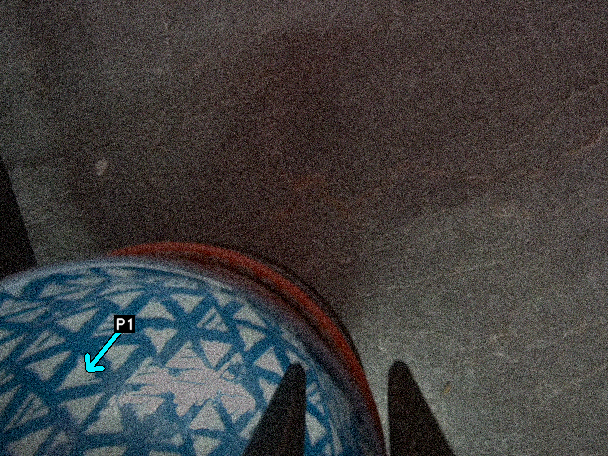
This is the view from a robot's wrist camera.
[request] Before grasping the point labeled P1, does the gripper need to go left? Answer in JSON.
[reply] {"result": true}
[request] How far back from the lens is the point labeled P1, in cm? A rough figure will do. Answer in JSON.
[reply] {"result_cm": 11}
